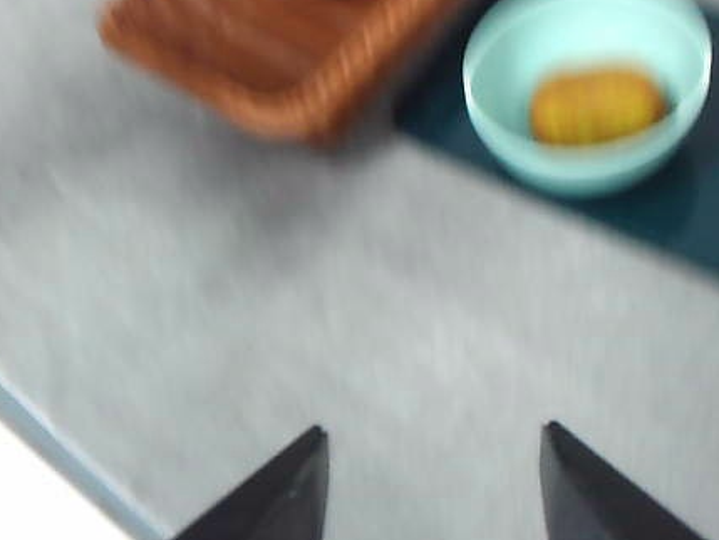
the yellowish fruit seen at x=599, y=106 L/R of the jaws - right
vertical aim offset for the yellowish fruit seen at x=599, y=106, gripper frame - up: 1.0 centimeters
